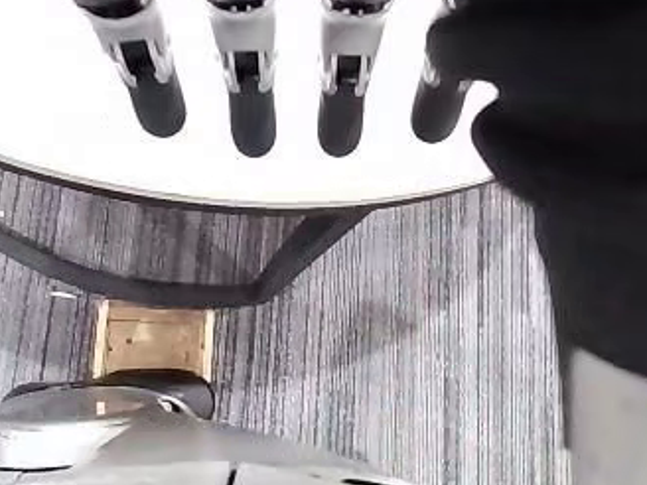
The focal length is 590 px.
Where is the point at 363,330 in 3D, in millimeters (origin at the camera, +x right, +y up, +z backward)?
(43, -94, -628)

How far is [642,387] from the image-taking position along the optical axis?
0.214ft

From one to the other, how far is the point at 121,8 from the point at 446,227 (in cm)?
59.0

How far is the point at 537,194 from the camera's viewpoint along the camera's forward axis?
0.063m

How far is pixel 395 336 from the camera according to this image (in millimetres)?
635

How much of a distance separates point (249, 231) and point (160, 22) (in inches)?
19.44

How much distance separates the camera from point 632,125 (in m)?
0.053

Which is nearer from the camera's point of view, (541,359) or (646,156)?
(646,156)

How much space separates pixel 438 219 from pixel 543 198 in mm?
633

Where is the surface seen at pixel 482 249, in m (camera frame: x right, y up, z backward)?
(0.183, -0.009, -0.687)

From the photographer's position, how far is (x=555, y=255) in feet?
0.221

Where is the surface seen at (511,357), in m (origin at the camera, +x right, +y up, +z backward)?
(0.211, -0.130, -0.659)

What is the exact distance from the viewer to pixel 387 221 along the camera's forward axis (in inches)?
26.45

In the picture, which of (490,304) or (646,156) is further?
(490,304)

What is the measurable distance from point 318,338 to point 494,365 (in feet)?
0.658

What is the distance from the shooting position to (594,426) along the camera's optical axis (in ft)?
0.235

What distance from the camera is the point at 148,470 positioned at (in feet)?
0.557

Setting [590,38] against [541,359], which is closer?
[590,38]

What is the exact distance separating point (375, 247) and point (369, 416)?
183 millimetres

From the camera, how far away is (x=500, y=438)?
0.630 m
